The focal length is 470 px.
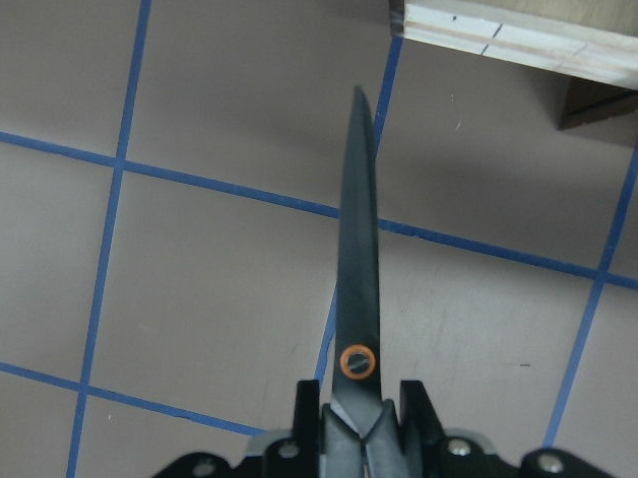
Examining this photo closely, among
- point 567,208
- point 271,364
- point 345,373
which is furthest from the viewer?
point 271,364

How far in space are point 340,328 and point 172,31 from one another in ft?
1.321

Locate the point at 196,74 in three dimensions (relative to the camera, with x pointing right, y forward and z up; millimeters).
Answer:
(-117, 451, 157)

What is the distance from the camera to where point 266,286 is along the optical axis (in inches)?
18.57

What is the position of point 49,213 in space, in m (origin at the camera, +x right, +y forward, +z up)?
(-0.275, 0.481, 0.026)

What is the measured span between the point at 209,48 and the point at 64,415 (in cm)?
41.4

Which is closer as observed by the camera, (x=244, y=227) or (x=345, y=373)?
(x=345, y=373)

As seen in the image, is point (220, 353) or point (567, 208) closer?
point (567, 208)

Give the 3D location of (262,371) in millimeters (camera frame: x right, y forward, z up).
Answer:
(-58, 483, -137)

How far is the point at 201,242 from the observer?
1.546 ft

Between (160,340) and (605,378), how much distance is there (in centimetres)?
44.8

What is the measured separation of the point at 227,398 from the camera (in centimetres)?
49.0

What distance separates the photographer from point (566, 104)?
424 millimetres

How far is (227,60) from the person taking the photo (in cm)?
44.6

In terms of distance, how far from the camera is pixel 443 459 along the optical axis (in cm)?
10.9

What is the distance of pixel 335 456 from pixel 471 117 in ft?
1.216

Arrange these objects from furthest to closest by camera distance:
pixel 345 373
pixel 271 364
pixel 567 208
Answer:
1. pixel 271 364
2. pixel 567 208
3. pixel 345 373

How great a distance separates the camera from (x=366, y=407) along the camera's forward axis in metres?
0.146

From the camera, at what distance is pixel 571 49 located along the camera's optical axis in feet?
0.910

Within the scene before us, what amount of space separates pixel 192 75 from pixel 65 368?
1.095 feet

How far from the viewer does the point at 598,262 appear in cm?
44.3

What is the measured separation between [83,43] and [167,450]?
0.423 m
